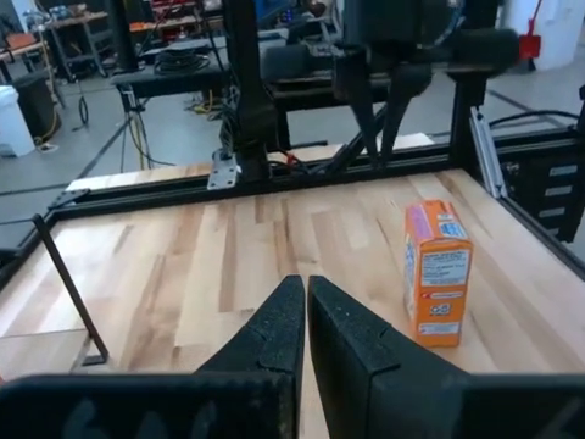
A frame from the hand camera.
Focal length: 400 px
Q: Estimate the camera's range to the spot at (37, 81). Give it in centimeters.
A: Approximately 392.4 centimeters.
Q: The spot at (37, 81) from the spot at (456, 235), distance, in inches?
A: Approximately 187.9 inches.
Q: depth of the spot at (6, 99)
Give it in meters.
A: Approximately 3.370 meters.
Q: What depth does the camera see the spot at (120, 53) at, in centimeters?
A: Approximately 104.0 centimeters.
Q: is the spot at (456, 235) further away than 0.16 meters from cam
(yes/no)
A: Yes.
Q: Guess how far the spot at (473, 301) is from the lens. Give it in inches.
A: Approximately 17.2 inches.
